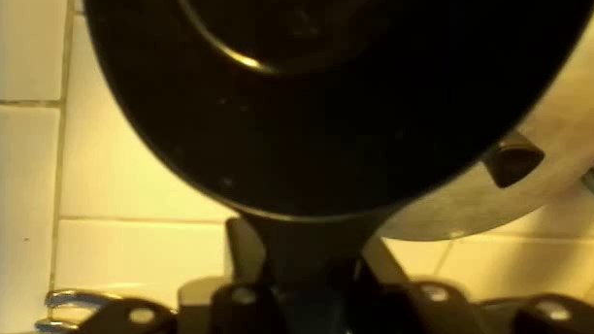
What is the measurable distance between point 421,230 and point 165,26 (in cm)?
24.8

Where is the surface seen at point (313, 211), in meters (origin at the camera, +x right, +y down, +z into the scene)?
(0.003, 0.009, 0.142)

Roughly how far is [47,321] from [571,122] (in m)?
0.285

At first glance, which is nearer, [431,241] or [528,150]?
[528,150]

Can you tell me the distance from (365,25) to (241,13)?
2.9 cm

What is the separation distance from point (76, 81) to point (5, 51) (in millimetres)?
33

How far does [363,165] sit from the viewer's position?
153 millimetres

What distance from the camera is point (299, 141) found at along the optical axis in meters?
0.158

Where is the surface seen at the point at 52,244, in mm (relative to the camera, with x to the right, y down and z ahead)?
(-124, 39, 348)

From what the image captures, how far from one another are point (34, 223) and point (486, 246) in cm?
25.7

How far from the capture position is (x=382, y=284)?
141 mm

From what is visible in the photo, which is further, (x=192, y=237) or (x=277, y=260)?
(x=192, y=237)

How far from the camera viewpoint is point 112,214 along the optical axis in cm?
34.8

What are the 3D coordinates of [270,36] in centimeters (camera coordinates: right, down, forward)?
(-0.7, -3.1, 16.9)

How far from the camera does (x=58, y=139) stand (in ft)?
1.020

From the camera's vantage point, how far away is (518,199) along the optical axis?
14.96 inches

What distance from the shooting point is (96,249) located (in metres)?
0.360

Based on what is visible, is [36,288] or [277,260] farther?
[36,288]

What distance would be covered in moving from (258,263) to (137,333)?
0.120 feet

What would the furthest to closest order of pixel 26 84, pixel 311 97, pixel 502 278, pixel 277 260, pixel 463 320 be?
pixel 502 278
pixel 26 84
pixel 311 97
pixel 277 260
pixel 463 320

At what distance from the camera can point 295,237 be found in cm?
14.6

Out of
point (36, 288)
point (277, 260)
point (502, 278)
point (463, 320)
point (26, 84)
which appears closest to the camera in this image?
point (463, 320)

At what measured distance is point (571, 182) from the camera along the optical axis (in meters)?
0.385
